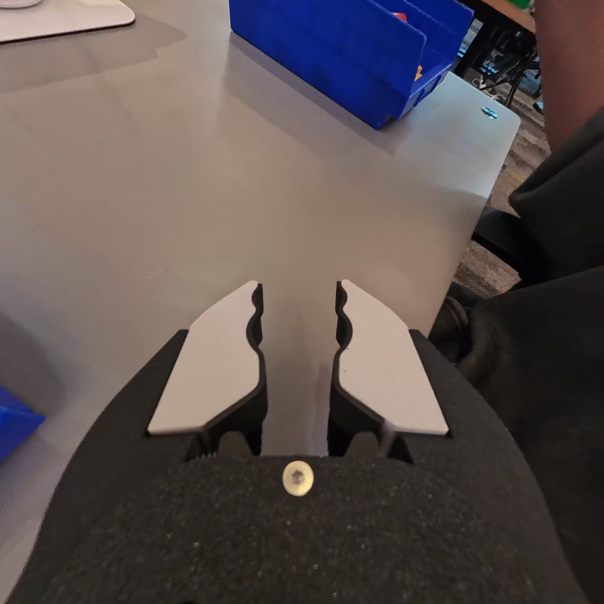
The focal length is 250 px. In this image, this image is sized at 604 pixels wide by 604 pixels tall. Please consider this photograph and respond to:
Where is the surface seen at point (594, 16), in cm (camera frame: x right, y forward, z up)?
(30.7, 26.6, 30.0)

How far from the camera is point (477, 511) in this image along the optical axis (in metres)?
0.045

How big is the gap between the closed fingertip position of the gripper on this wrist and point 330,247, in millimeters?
109

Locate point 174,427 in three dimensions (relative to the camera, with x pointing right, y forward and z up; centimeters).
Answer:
(-3.1, 6.2, -3.1)

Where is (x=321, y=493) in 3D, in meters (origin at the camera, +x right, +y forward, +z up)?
(0.004, 0.047, -0.035)

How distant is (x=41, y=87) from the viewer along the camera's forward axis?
234 millimetres

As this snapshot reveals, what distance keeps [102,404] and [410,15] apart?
2.038 ft

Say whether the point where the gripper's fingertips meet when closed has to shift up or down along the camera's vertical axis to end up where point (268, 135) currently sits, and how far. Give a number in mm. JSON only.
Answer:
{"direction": "up", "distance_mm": 179}

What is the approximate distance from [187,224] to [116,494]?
19.9 cm

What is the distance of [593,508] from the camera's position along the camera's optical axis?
0.151 meters

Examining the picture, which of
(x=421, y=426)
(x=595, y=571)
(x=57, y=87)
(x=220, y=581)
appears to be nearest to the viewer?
(x=220, y=581)

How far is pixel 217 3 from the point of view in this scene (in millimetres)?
394

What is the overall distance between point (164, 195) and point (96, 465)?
0.718ft

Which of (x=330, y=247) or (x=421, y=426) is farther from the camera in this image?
(x=330, y=247)

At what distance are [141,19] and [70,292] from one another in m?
0.392

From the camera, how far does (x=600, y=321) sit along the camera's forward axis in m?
0.223

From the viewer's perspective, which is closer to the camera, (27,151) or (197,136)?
(27,151)

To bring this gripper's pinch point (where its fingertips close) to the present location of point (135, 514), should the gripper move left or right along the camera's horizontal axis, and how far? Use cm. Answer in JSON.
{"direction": "left", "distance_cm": 2.8}

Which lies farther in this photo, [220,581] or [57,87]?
[57,87]

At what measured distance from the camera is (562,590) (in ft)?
0.130

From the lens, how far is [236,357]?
81 mm

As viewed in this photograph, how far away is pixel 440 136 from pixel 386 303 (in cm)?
33.6

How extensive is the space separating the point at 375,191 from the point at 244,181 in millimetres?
148

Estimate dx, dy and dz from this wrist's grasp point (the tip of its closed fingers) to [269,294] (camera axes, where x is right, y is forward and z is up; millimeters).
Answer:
(-25, 59, -4)

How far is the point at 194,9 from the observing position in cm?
36.7

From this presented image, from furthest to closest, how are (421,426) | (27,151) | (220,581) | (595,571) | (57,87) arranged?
(57,87)
(27,151)
(595,571)
(421,426)
(220,581)

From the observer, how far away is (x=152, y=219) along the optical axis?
20.4cm
